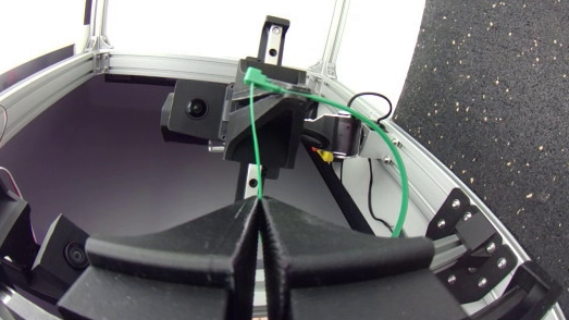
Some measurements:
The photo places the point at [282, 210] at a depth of 8.3 centimeters.
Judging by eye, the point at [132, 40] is 58.9 centimeters from the camera.
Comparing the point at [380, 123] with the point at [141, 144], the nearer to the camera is the point at [380, 123].
